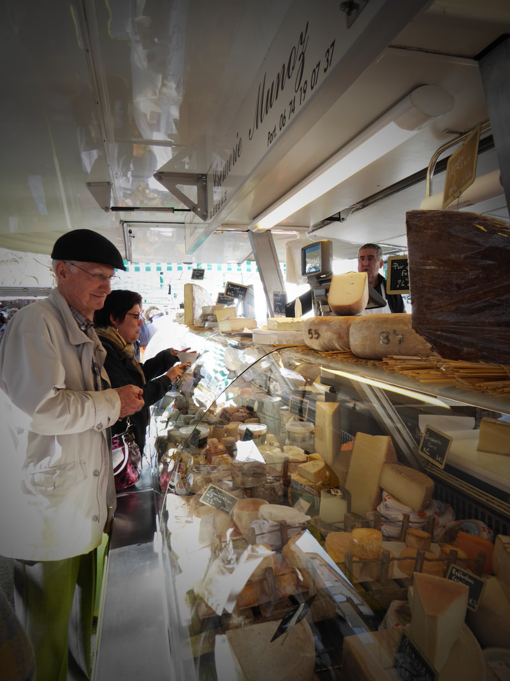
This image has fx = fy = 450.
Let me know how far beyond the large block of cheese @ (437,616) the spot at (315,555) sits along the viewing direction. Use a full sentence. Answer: Relative to the large block of cheese @ (437,616), the spot at (315,555) is further back by 29.7 centimetres.
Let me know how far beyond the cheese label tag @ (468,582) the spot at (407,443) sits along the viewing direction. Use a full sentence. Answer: Relative to the cheese label tag @ (468,582), the spot at (407,443) is further back by 26.1 centimetres.
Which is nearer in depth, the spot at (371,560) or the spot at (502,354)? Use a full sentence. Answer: When the spot at (371,560) and the spot at (502,354) are compared by distance to the camera, the closer is the spot at (502,354).
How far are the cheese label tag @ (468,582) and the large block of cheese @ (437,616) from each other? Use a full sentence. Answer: A string stretched from the cheese label tag @ (468,582) to the large block of cheese @ (437,616) would measure 10.1 centimetres.
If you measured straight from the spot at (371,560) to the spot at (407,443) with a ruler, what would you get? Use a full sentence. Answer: The vector from the spot at (371,560) to the spot at (407,443) has a length of 29.5 centimetres.
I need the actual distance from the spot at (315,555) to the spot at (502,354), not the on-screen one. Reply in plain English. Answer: Straight-line distance, the spot at (315,555) to the spot at (502,354): 70.1 centimetres.
